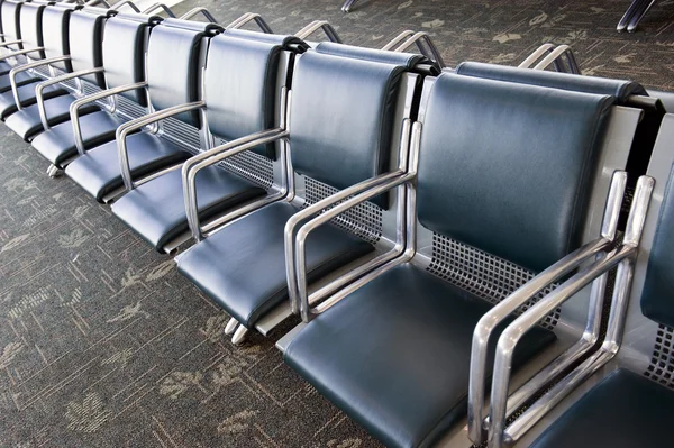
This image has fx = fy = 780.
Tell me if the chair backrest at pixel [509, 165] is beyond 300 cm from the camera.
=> nope
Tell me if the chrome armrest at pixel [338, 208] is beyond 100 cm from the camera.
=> yep
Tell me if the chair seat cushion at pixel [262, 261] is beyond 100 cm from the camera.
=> yep
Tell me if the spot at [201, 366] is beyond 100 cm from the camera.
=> yep
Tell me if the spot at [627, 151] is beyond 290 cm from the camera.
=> nope
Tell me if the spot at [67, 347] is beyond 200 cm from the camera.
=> yep
